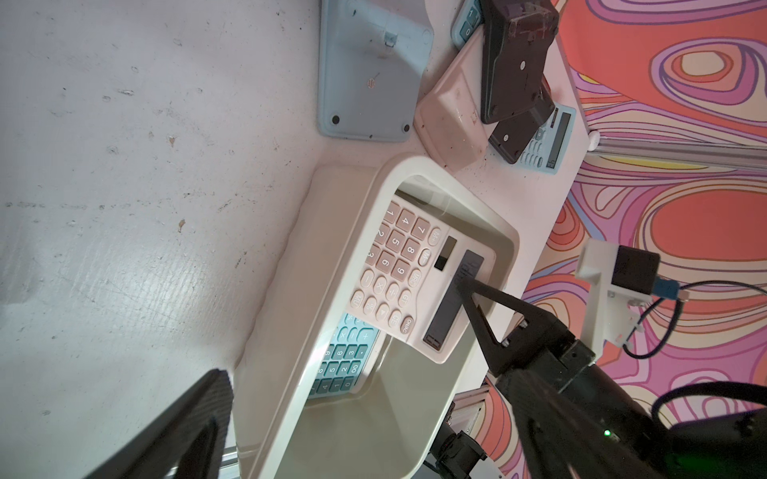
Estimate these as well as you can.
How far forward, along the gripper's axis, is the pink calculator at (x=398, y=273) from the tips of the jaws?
0.153 m
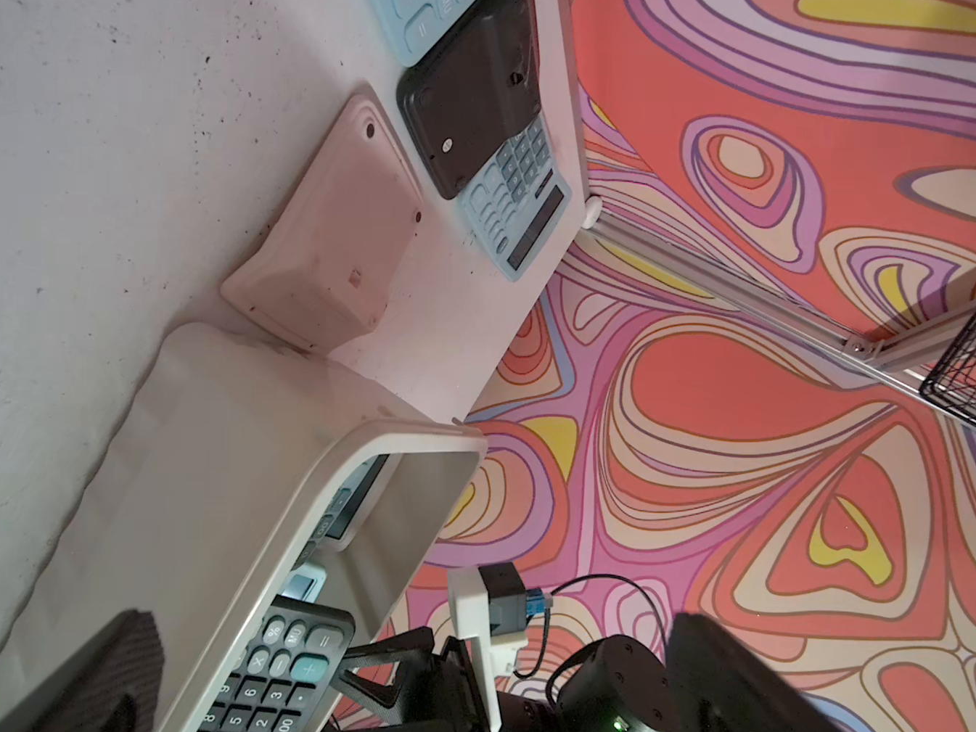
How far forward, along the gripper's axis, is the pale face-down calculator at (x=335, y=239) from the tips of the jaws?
0.238 m
